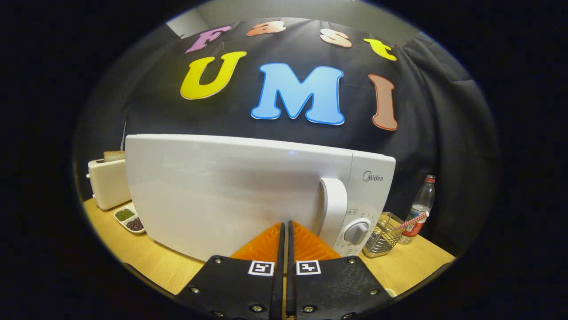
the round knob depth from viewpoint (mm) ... 145
